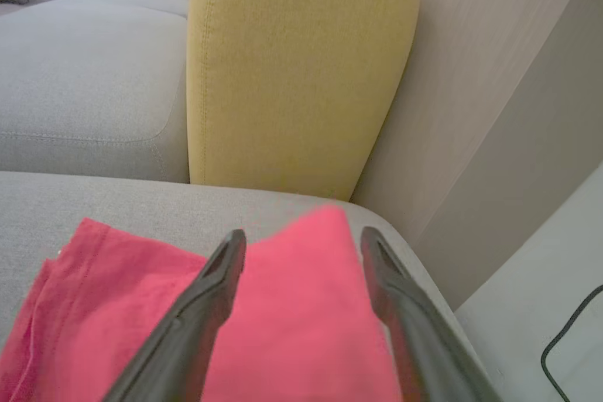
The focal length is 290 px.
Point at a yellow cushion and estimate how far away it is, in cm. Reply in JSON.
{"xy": [300, 45], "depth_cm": 35.4}
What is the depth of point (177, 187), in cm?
35.0
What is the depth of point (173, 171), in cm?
51.3
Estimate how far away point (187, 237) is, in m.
0.272
